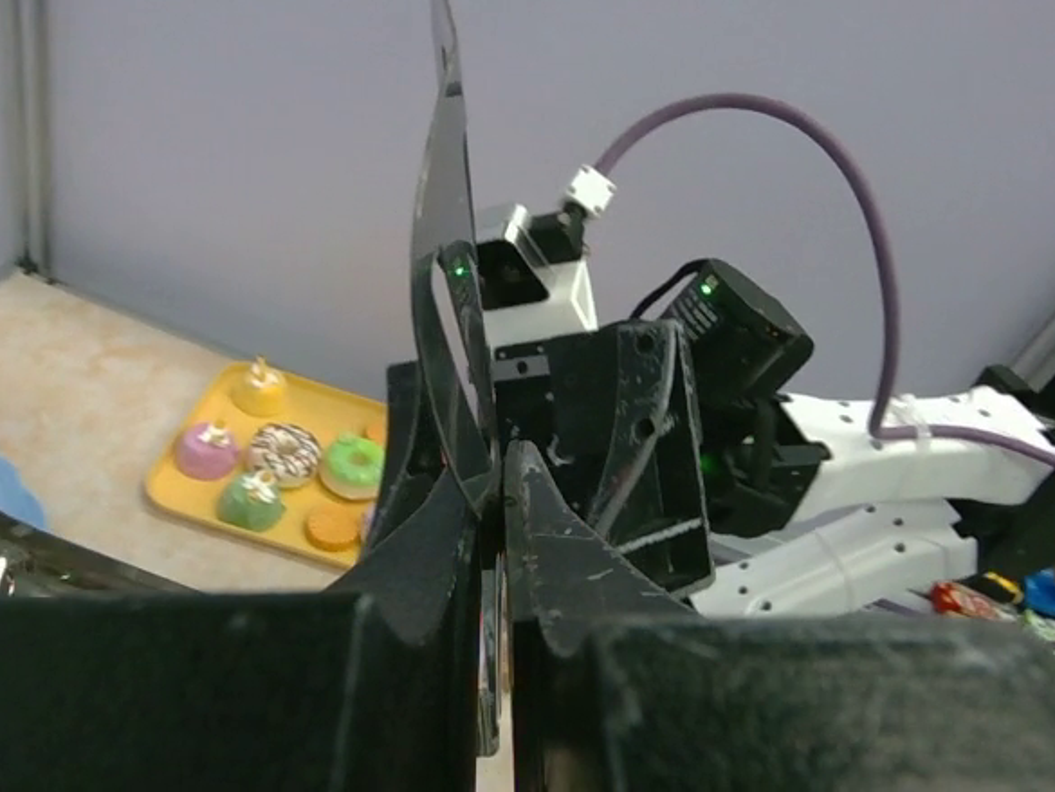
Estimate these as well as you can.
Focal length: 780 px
Q: In the robot's view, is the purple donut at x=204, y=448 wider than 0.087 meters? (yes/no)
A: no
Q: From the tray at x=321, y=408 to the purple donut at x=204, y=448: what is the 3D move in camera-relative left/right, up/down and forward/back? Measure in m. Positive means left and up and forward.
A: 0.080, -0.029, -0.124
Q: How should the green donut at x=352, y=459 be displaced, using the camera's left/right, up/down and forward/back directions, so that it sits where the purple donut at x=204, y=448 is? Measure in m. Use signs: + is left and up and forward.
A: 0.128, 0.015, -0.044
